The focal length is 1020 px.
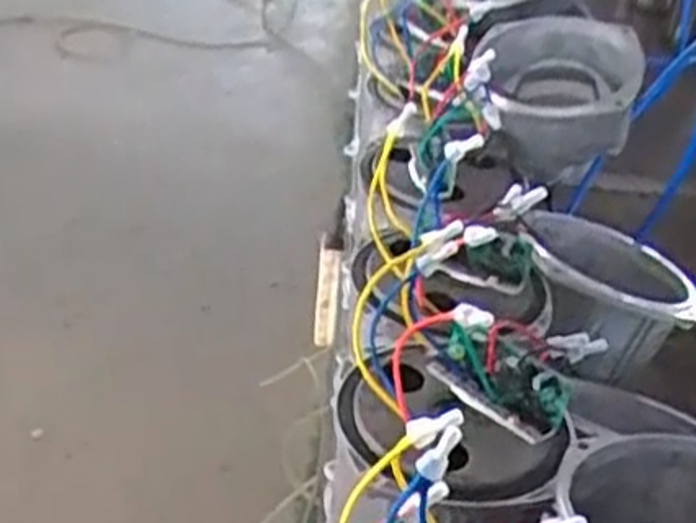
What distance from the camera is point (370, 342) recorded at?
2.024 ft

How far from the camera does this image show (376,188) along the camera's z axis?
28.50 inches

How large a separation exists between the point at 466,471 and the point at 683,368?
0.58m

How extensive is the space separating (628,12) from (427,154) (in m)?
1.52

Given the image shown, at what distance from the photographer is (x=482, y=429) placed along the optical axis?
57.7 cm

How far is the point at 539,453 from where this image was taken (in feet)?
1.86

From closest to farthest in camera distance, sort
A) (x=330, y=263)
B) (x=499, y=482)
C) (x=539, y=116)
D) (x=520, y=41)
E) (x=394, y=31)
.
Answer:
(x=499, y=482), (x=539, y=116), (x=520, y=41), (x=394, y=31), (x=330, y=263)

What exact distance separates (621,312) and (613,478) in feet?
0.56

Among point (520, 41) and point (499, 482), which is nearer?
point (499, 482)

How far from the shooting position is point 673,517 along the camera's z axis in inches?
23.32

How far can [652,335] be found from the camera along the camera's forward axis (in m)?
0.73

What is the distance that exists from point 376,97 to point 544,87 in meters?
0.15

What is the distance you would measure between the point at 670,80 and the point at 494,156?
0.37 metres

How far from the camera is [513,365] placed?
0.57 meters

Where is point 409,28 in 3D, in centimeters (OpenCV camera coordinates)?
(5.9, -22.6, 101.3)

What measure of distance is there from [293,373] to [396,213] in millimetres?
1242

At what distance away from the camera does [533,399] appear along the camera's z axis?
22.62 inches

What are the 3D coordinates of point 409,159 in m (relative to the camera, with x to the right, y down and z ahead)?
(0.049, -0.082, 0.834)

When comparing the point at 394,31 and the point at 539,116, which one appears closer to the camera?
the point at 539,116

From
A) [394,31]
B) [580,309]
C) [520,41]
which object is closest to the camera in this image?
[580,309]

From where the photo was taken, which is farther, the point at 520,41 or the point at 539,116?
the point at 520,41

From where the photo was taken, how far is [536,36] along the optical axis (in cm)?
89.8

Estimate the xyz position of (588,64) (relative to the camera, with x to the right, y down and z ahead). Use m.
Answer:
(0.212, -0.173, 0.926)
